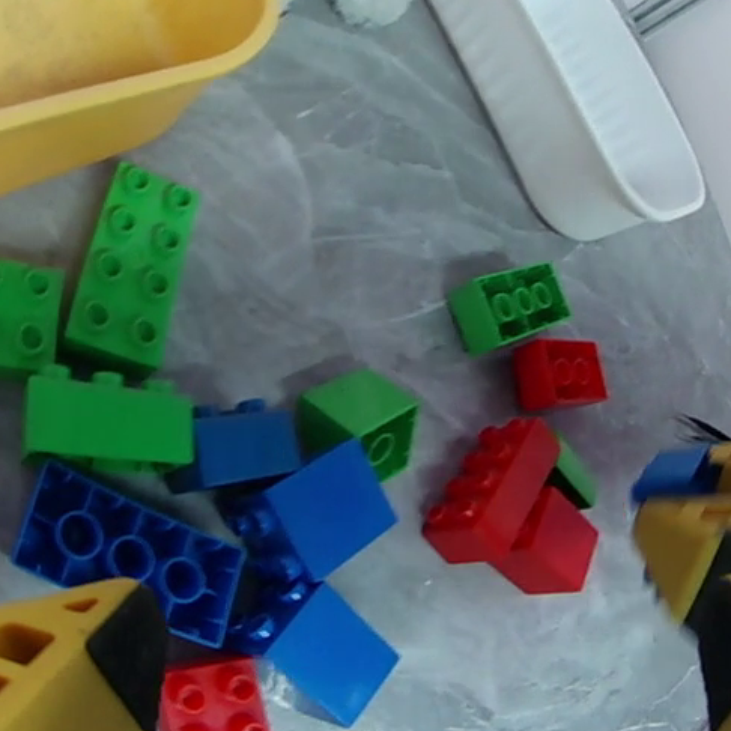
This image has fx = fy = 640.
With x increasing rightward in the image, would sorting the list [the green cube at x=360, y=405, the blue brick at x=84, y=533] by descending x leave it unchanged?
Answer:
Yes
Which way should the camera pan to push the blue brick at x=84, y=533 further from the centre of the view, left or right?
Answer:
Right
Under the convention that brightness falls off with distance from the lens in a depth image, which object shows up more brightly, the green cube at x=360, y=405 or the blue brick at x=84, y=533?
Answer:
The blue brick
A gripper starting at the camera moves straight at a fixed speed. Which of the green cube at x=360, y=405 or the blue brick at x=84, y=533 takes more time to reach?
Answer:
The green cube
